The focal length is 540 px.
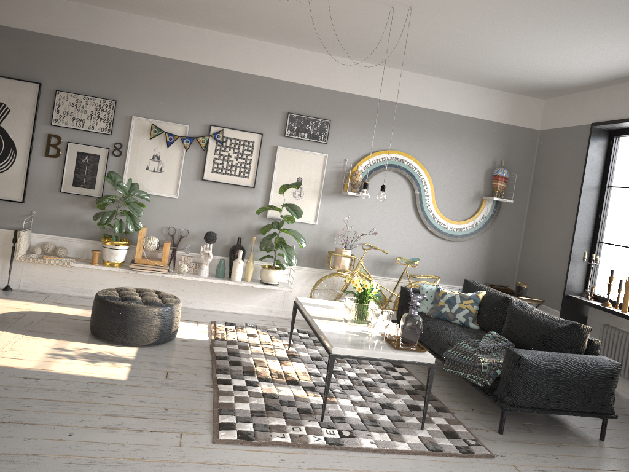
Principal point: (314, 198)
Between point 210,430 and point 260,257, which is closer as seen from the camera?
point 210,430

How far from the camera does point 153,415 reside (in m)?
3.26

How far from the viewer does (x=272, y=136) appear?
603 cm

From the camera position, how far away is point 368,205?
20.6 ft

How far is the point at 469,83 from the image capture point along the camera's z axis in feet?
21.1

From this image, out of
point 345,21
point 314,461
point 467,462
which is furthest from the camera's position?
point 345,21

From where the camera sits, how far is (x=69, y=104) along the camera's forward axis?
559 cm

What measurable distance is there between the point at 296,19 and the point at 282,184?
72.6 inches

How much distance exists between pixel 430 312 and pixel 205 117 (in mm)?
3118

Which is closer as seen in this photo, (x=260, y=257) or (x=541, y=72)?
(x=541, y=72)

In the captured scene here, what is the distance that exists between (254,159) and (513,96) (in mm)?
3231

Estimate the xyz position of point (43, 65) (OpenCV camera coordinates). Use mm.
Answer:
(-2763, -1358, 5537)

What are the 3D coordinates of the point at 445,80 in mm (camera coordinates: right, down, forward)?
(1544, -1396, 6400)

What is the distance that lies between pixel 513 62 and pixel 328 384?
11.8 feet

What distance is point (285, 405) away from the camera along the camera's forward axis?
3642 millimetres

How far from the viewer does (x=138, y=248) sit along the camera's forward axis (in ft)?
18.2

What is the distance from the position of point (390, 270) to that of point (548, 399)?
2776 millimetres

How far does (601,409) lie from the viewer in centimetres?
386

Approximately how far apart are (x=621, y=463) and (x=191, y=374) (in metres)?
3.01

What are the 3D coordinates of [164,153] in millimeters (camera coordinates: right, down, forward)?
(-1594, -478, 5793)

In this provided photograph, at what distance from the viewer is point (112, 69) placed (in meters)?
5.67

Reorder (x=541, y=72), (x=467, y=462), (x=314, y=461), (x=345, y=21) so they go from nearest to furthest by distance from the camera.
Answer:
(x=314, y=461), (x=467, y=462), (x=345, y=21), (x=541, y=72)

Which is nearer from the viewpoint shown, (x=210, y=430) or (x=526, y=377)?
(x=210, y=430)
